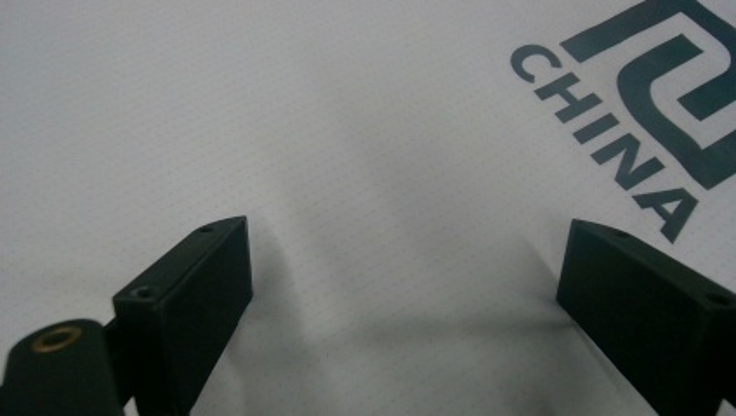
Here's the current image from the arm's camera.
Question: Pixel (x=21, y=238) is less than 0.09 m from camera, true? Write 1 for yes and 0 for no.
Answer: 0

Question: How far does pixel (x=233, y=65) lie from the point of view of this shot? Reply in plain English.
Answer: That's 0.136 m.

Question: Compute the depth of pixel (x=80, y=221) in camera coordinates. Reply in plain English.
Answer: Maybe 0.116 m.

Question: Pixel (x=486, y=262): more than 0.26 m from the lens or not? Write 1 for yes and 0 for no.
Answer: 0

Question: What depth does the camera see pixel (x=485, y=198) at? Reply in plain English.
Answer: Depth: 0.118 m.

